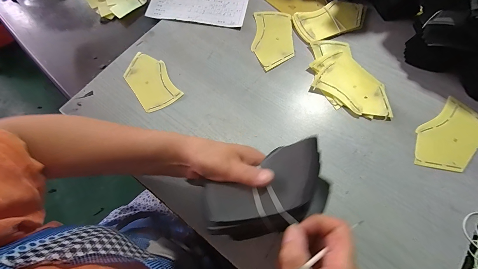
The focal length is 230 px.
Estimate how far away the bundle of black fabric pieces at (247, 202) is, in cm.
23.4
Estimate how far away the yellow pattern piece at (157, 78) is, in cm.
42.0
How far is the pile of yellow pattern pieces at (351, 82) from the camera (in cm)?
39.8
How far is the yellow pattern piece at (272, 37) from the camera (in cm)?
44.6
